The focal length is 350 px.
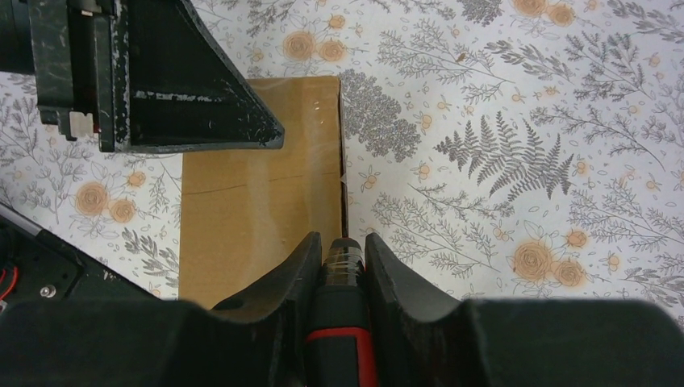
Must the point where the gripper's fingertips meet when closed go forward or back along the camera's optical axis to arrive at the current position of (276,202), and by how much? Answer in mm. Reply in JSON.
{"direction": "forward", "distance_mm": 85}

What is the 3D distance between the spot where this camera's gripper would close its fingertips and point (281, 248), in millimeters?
91

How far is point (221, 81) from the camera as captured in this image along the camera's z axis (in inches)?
6.29

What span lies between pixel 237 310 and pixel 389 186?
1.101ft

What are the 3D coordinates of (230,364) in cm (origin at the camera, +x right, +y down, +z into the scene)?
(-1.5, 2.2, 4.6)

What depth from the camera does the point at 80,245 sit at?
39.5 centimetres

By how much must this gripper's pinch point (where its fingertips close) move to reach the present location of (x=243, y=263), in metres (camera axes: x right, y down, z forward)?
(-0.066, 0.025, 0.079)

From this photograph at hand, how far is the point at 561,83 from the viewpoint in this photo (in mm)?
409

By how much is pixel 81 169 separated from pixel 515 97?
1.704 feet

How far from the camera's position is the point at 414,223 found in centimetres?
38.9

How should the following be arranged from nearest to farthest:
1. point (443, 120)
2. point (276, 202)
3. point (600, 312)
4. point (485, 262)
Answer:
point (600, 312) → point (276, 202) → point (485, 262) → point (443, 120)

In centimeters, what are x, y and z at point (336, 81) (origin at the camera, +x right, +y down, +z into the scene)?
(-0.6, -8.2, 24.6)

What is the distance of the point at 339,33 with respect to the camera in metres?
0.425

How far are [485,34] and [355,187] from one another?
24.6 cm

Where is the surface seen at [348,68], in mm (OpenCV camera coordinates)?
(3, -155, 418)

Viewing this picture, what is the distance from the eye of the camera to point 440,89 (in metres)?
0.412

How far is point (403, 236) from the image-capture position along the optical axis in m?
0.388

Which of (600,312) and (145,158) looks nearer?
(600,312)

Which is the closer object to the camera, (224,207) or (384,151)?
(224,207)

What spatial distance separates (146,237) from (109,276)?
5.9 centimetres

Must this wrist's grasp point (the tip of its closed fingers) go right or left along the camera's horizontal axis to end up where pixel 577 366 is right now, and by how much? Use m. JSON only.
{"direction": "right", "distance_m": 0.021}

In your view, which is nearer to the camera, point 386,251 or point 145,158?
point 386,251

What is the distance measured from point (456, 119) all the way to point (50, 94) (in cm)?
37.2

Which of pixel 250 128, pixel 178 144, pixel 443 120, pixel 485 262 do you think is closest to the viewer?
pixel 178 144

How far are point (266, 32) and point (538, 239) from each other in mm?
401

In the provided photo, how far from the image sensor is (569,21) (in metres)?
0.421

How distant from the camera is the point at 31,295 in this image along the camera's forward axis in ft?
1.254
